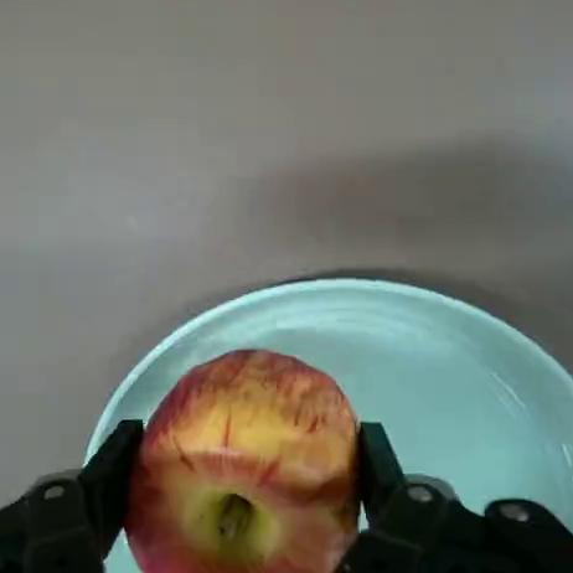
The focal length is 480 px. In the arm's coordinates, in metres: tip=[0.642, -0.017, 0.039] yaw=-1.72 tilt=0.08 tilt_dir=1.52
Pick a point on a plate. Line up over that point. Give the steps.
Plate: pixel (474, 398)
Spot straight below the gripper: (253, 438)
Gap right in the image ~ 0.077 m
Gap up in the image ~ 0.005 m
Image right, in the arm's axes = (cos(yaw), sin(yaw)) = (cos(-1.72), sin(-1.72)) = (-0.149, -0.989)
Image up, in the arm's axes = (-sin(yaw), cos(yaw)) = (0.989, -0.149)
Move = gap right * image right + gap up * image up = 0.077 * (-0.149, -0.989) + 0.005 * (0.989, -0.149) = (-0.007, -0.077) m
New position = tip + move = (0.642, -0.017) + (-0.007, -0.077) = (0.635, -0.094) m
Length of the move = sqrt((-0.007)**2 + (-0.077)**2) = 0.077 m
Lined up already (within 0.02 m)? 0.077 >= 0.02, so no
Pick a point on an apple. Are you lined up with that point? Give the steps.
Apple: pixel (243, 463)
Spot straight below the gripper: (253, 438)
Gap right in the image ~ 0.004 m
Gap up in the image ~ 0.013 m (as if seen from straight overhead; perspective puts the point's pixel below the landing spot)
Image right, in the arm's axes = (cos(yaw), sin(yaw)) = (cos(-1.72), sin(-1.72)) = (-0.149, -0.989)
Image up, in the arm's axes = (-sin(yaw), cos(yaw)) = (0.989, -0.149)
Move = gap right * image right + gap up * image up = 0.004 * (-0.149, -0.989) + 0.013 * (0.989, -0.149) = (0.012, -0.006) m
New position = tip + move = (0.642, -0.017) + (0.012, -0.006) = (0.654, -0.023) m
Length of the move = sqrt(0.012**2 + (-0.006)**2) = 0.013 m
Lined up (within 0.02 m)? 0.013 < 0.02, so yes
